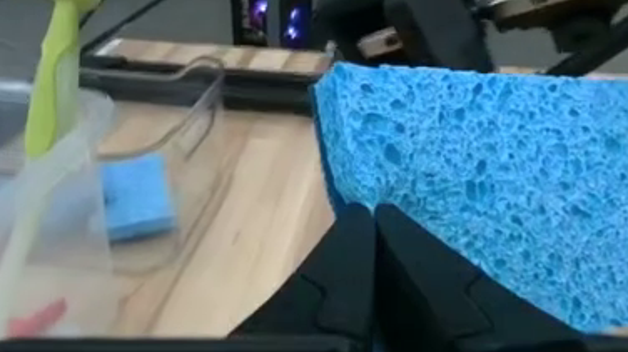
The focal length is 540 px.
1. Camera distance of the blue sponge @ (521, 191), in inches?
5.3 in
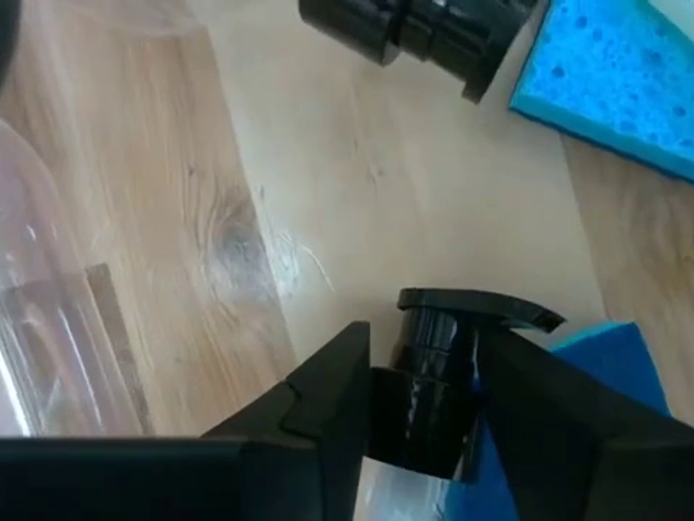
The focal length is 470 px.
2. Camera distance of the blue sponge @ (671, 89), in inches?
4.3 in
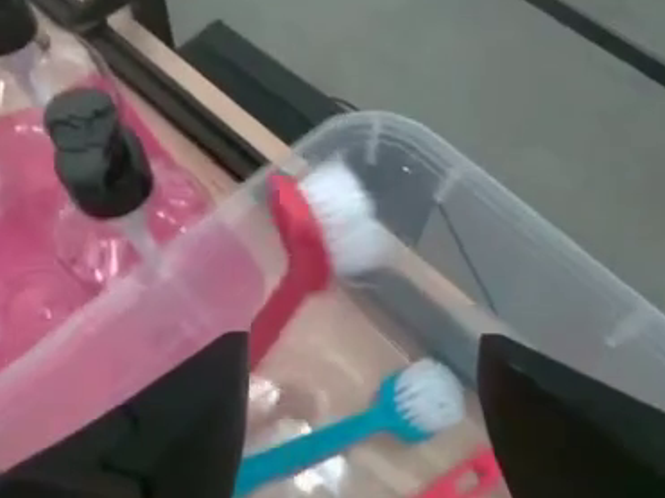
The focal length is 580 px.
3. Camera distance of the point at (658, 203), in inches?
56.1 in
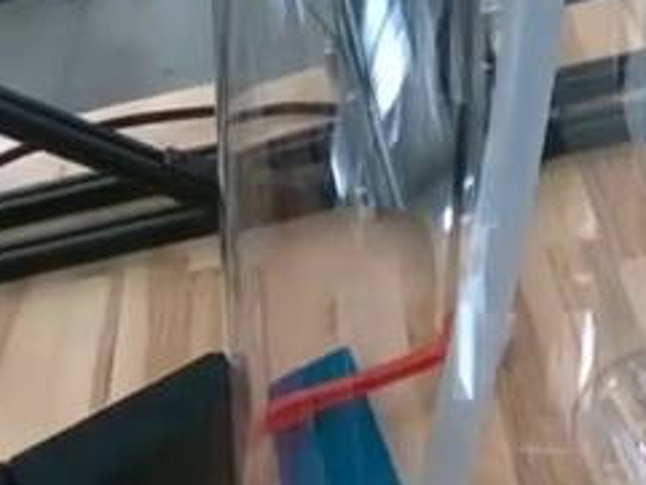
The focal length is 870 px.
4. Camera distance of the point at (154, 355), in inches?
21.9 in
